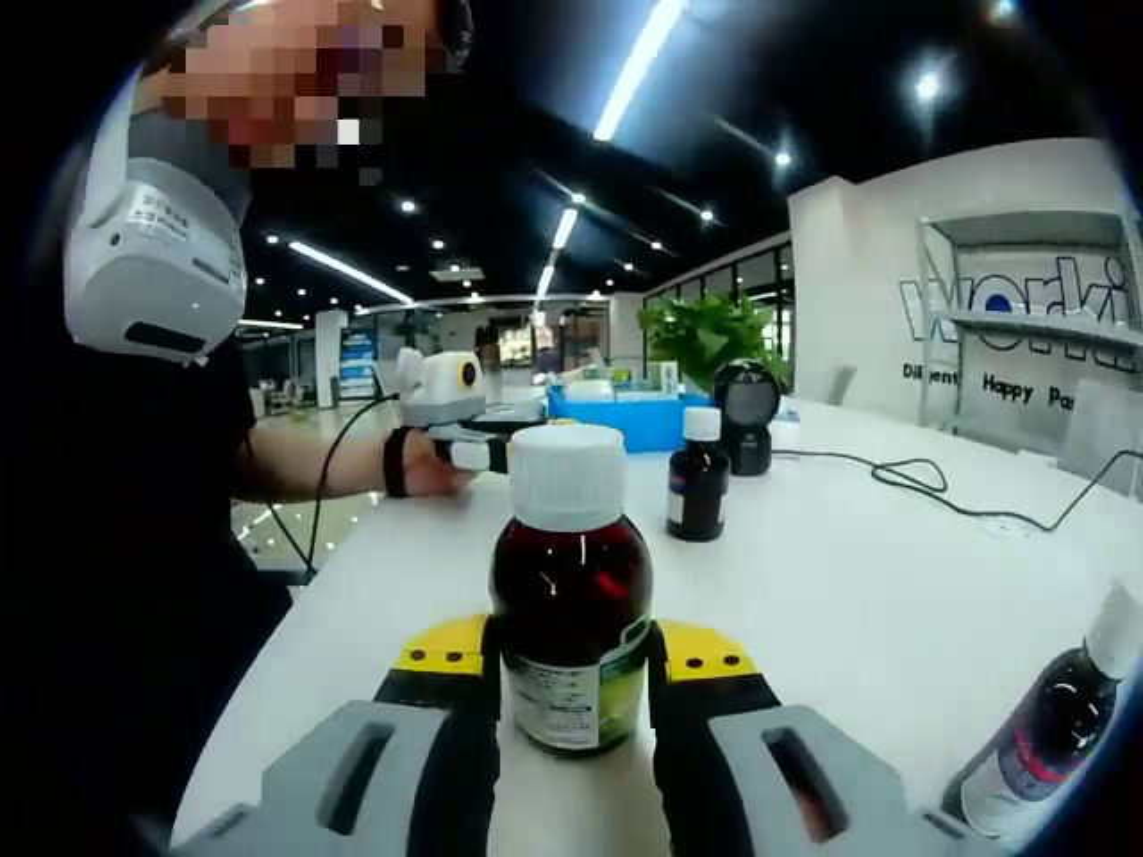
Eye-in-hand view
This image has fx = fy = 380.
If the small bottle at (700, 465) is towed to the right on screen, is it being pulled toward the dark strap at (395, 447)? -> No
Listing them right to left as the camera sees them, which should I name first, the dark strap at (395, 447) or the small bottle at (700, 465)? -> The small bottle
